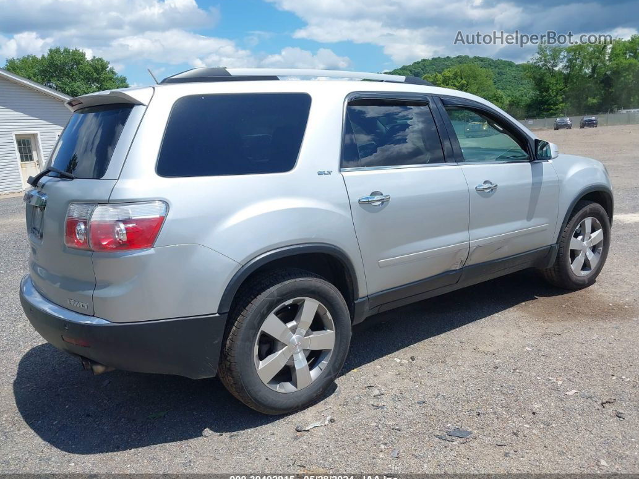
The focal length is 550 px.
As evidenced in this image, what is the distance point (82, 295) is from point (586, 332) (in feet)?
12.1

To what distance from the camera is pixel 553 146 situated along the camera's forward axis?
4862 mm

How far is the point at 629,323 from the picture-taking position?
14.7ft

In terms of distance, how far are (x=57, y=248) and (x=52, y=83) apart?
72.9 metres

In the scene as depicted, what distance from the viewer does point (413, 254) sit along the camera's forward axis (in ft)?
12.5

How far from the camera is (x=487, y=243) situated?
4.31 metres

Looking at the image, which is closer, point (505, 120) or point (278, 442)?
point (278, 442)

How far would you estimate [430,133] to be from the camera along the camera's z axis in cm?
408

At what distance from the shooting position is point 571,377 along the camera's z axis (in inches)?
142

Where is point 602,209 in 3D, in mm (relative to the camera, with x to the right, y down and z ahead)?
(2733, -287, 5310)

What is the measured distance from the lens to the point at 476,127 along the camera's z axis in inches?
180

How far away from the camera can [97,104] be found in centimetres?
325

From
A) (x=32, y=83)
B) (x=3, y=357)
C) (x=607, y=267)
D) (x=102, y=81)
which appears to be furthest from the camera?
(x=102, y=81)

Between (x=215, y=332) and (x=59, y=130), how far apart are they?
23.6 meters

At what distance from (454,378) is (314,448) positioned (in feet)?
3.91

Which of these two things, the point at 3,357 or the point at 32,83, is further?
the point at 32,83

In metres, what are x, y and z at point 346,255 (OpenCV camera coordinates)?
(0.17, 0.10, 3.41)

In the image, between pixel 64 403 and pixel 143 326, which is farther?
pixel 64 403

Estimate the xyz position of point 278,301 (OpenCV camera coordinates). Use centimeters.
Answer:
(-24, 35, 312)

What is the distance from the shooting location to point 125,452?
3002 mm

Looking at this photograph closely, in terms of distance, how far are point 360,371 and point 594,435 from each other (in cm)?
151

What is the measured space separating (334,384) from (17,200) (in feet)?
58.4

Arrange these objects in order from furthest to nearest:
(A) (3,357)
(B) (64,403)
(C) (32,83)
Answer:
(C) (32,83) → (A) (3,357) → (B) (64,403)
